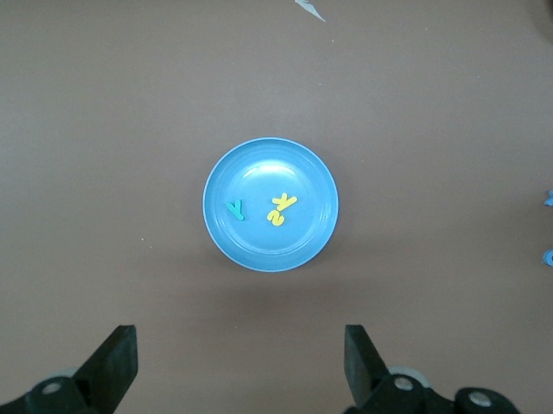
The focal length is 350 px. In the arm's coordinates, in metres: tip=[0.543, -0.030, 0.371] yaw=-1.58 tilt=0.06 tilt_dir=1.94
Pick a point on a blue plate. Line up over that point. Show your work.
Blue plate: at (271, 196)
Spot straight below the gripper: (271, 213)
Error right in the image ~ -0.001 m
Error up in the image ~ 0.026 m
Image right, in the arm's axes = (cos(yaw), sin(yaw)) = (cos(-1.58), sin(-1.58)) = (-0.009, -1.000)
Image up, in the arm's axes = (-sin(yaw), cos(yaw)) = (1.000, -0.009)
Move = error right * image right + error up * image up = -0.001 * (-0.009, -1.000) + 0.026 * (1.000, -0.009) = (0.026, 0.001) m
New position = tip + move = (0.543, -0.030) + (0.026, 0.001) = (0.569, -0.029) m
Length of the move = sqrt(0.026**2 + 0.001**2) = 0.026 m
Already lined up (within 0.02 m)? 0.026 >= 0.02, so no
